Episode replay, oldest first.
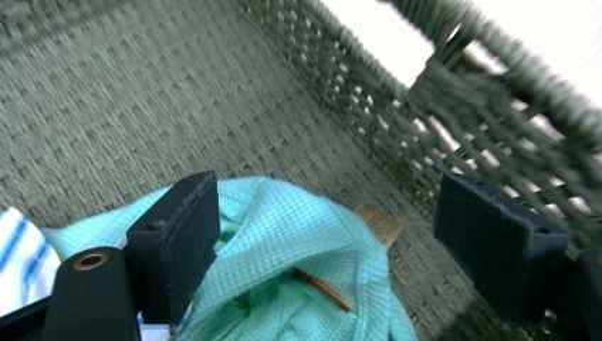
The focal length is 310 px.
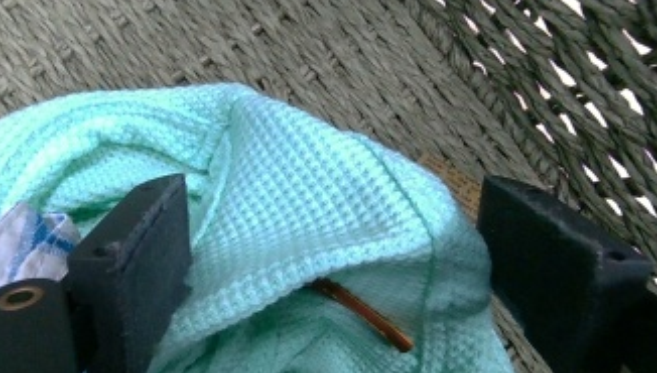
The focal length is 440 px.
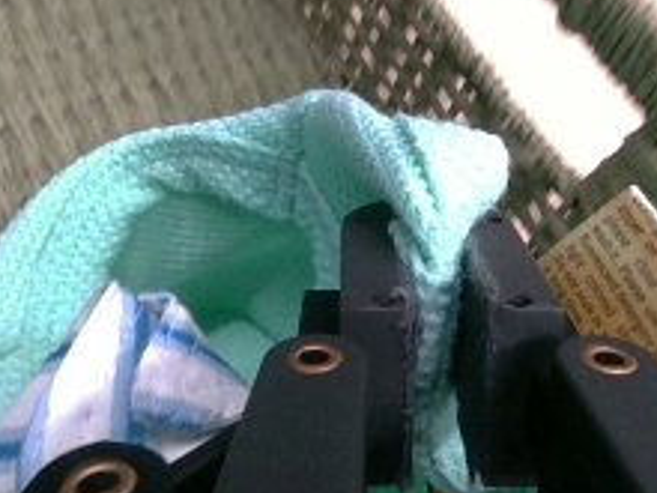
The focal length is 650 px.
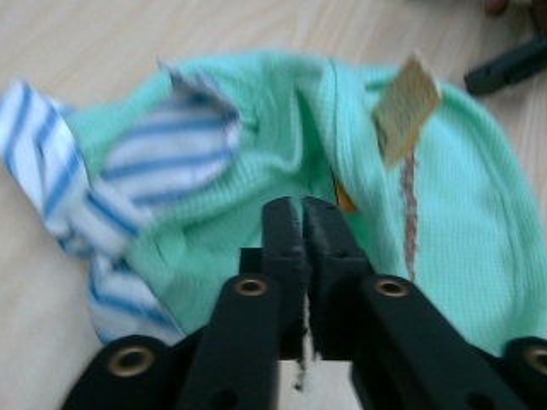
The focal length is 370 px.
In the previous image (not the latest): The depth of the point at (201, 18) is 24.2 centimeters.
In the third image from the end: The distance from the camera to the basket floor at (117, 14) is 13.1 centimeters.
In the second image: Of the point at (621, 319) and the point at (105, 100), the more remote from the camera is the point at (105, 100).
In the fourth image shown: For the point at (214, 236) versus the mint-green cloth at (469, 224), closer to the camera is the point at (214, 236).
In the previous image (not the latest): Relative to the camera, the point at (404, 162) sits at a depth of 9.7 centimeters.
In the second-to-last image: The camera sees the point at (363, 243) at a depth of 9.3 centimeters.
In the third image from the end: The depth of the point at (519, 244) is 8.9 centimeters.
